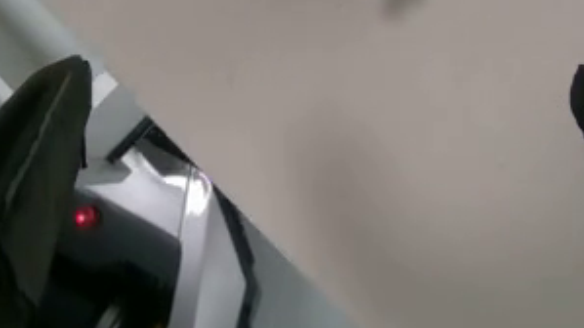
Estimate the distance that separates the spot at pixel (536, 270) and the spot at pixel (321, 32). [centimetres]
I'd say 13 cm.
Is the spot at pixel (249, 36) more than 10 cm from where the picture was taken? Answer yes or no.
yes
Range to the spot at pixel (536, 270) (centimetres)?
26 cm, roughly.
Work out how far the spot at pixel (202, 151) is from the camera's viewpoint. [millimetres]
255 mm from the camera.
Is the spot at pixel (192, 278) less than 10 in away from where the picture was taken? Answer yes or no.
no
